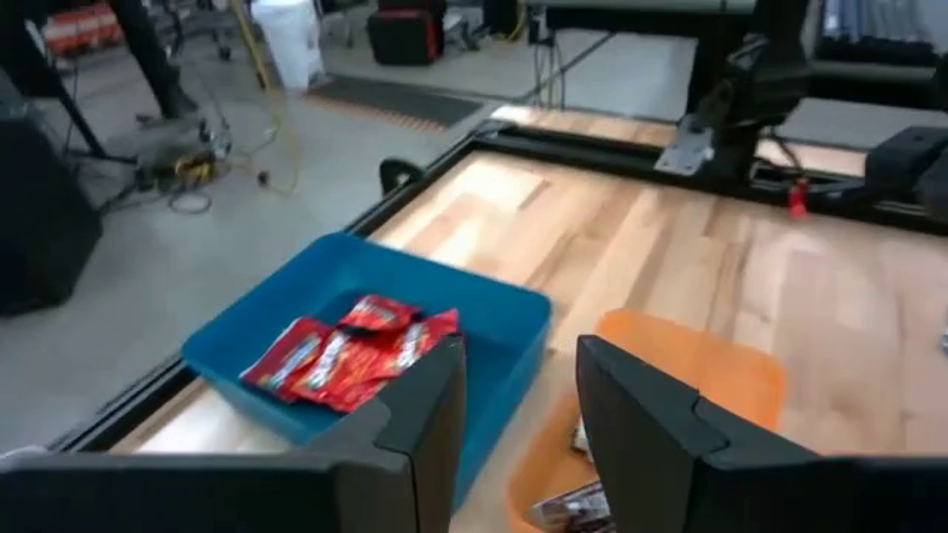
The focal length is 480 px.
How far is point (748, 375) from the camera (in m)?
0.338
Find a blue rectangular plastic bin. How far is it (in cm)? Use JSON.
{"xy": [344, 268], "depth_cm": 50.7}
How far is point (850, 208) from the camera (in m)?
0.537
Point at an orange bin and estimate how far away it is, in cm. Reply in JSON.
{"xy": [738, 376], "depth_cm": 34.5}
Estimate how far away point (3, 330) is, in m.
1.837
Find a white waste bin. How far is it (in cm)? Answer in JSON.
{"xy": [294, 42], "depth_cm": 378.3}
